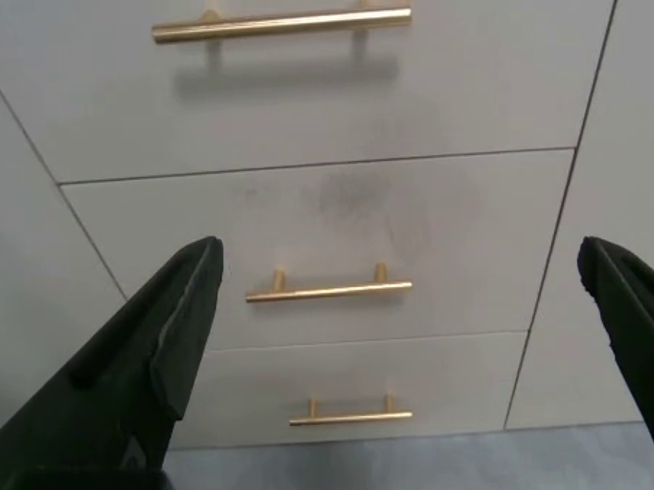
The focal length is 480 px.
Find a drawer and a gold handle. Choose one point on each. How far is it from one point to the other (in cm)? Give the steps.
Drawer: pixel (466, 81), depth: about 31.3 cm
Gold handle: pixel (389, 415), depth: about 58.7 cm
Difference in the image plane: about 31.3 cm
Depth difference = 58.7 - 31.3 = 27.4 cm
Straight-line distance = sqrt(difference in the image plane^2 + depth difference^2) = sqrt(31.3^2 + 27.4^2) = 41.6 cm
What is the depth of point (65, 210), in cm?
36.5
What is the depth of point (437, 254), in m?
0.43
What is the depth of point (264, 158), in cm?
34.5
